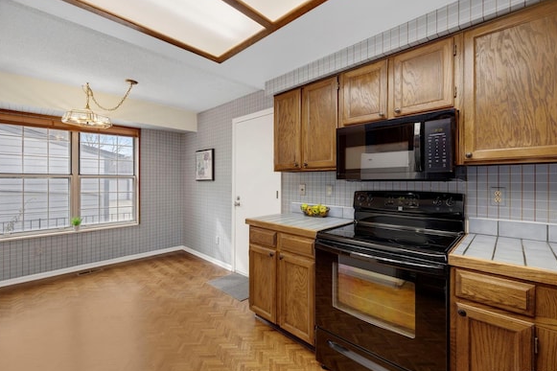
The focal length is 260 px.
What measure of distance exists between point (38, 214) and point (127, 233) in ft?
3.81

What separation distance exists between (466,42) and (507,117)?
504 mm

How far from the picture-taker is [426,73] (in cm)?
166

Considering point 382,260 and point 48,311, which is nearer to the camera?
point 382,260

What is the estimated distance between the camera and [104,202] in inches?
162

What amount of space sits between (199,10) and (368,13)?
1098 millimetres

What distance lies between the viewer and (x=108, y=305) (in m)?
2.79

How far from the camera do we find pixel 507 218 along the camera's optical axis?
1.64 metres

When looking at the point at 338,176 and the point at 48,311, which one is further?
the point at 48,311

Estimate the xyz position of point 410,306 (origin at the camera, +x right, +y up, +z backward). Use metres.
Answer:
(0.73, -0.67, -1.45)

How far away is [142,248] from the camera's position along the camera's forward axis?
4.44 meters

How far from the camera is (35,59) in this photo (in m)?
2.53

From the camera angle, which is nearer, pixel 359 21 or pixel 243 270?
pixel 359 21

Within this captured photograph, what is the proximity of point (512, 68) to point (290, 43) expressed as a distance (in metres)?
1.40

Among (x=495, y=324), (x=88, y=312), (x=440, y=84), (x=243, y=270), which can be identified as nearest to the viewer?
(x=495, y=324)

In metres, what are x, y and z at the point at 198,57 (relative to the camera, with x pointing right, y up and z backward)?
(-0.70, 1.12, -2.24)

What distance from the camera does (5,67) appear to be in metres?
2.72

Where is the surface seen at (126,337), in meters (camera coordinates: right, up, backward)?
(-1.30, -1.30, -2.23)

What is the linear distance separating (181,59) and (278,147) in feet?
3.89

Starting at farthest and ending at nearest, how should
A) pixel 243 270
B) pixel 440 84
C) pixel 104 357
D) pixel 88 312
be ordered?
pixel 243 270 → pixel 88 312 → pixel 104 357 → pixel 440 84

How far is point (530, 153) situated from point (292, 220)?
161 cm

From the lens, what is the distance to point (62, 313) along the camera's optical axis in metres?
2.61

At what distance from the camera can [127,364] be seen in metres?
1.91
